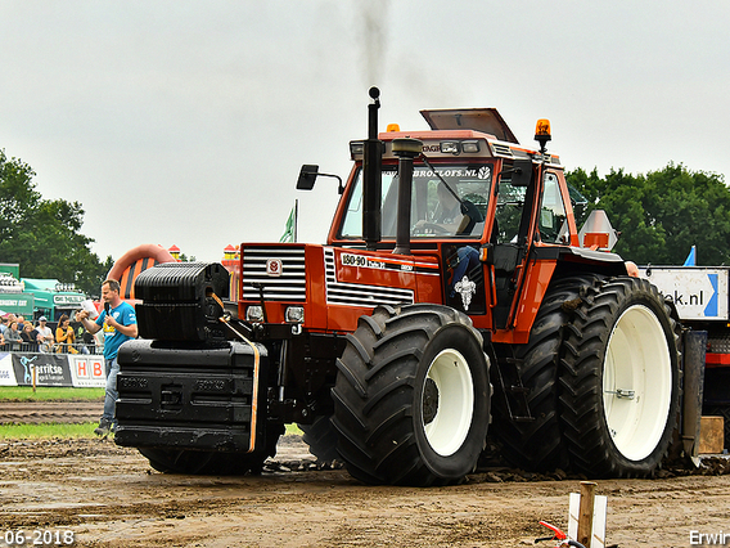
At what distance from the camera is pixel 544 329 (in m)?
9.31

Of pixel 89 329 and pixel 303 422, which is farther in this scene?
pixel 89 329

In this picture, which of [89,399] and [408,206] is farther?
[89,399]

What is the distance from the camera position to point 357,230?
32.3 ft

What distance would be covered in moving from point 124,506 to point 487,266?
393cm

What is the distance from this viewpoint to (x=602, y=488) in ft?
28.8

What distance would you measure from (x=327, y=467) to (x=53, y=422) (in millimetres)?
7386

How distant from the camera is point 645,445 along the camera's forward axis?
33.4 feet

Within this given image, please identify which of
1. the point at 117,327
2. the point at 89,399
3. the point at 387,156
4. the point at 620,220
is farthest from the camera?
the point at 620,220

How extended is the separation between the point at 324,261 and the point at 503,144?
2.38 m

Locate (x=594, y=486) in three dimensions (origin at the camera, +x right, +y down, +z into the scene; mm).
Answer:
(1031, 956, 4820)

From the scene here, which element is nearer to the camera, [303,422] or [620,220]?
[303,422]

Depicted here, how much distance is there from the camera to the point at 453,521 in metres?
6.46

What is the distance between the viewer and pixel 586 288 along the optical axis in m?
9.65

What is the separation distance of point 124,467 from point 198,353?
2.31 meters

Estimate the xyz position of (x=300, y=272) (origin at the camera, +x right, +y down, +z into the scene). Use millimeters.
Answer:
(-494, -15, 8212)

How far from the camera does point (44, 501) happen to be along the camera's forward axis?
23.2 ft

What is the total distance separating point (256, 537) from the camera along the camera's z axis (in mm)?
5834

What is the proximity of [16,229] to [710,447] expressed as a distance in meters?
73.1

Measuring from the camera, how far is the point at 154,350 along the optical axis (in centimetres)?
798

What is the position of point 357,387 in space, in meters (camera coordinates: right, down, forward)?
(-0.05, 0.80, 7.61)

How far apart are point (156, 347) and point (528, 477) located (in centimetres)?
331

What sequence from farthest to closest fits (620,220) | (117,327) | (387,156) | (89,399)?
(620,220)
(89,399)
(117,327)
(387,156)
